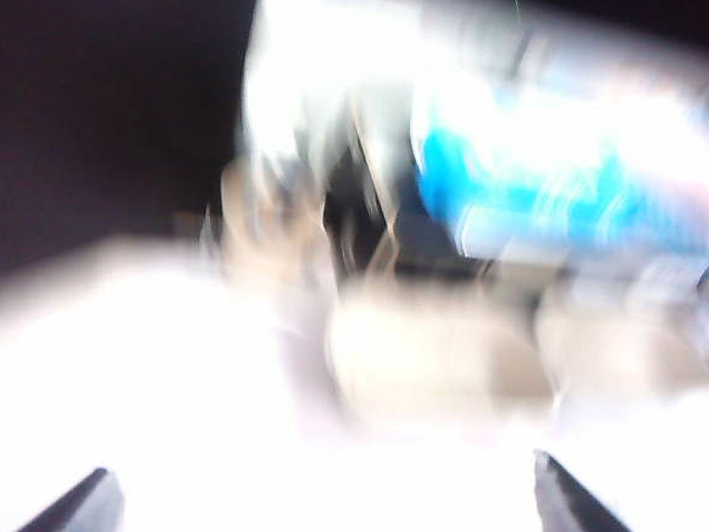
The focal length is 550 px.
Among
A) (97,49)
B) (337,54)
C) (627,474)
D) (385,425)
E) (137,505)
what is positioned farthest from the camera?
(337,54)

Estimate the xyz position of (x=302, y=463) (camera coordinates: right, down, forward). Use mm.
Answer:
(-34, 130, 369)

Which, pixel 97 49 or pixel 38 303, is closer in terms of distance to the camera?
pixel 97 49

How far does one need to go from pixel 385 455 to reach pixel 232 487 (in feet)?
0.347

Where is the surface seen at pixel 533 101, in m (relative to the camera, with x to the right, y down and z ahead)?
(0.175, -0.160, 0.534)

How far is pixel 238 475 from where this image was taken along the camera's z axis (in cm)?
35.2

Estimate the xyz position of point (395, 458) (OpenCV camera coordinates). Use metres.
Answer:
(0.029, 0.135, 0.391)

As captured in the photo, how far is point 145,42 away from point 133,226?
0.429 ft

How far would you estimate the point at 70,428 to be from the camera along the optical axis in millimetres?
343

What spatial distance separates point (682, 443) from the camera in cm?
48.3

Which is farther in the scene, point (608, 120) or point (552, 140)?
point (608, 120)

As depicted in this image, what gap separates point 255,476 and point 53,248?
0.187 m

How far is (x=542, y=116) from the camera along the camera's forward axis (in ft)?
1.645

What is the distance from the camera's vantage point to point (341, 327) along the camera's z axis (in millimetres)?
406

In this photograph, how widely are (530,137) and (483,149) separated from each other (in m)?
0.065

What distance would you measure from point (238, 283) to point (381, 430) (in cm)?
15.5

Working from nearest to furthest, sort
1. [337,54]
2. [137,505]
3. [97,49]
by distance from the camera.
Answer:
[97,49]
[137,505]
[337,54]

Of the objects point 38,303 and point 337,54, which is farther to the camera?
point 337,54

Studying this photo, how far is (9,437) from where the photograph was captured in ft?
1.082

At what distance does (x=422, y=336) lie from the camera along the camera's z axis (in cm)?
44.4

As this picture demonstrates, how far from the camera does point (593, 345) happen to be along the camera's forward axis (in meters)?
0.530

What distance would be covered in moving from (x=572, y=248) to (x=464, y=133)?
13.4cm

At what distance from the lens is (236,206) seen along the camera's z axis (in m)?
0.405
